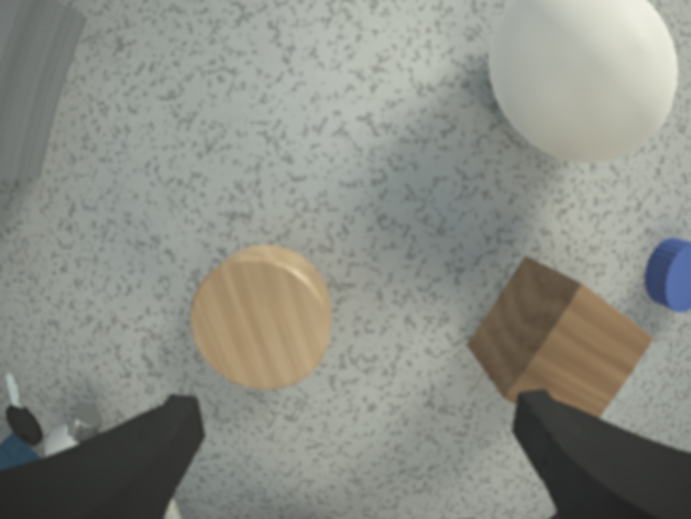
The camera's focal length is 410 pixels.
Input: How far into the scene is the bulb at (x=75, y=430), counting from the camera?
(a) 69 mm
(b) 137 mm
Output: (b)
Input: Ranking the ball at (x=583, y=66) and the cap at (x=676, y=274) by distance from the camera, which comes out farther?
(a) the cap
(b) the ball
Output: (a)
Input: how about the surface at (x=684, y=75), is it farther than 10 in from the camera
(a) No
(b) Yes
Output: (a)
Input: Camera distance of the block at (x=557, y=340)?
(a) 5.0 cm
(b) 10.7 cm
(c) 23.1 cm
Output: (b)
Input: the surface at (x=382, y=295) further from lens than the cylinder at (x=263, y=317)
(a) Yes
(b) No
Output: (a)
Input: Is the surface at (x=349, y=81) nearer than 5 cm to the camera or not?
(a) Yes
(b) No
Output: (b)
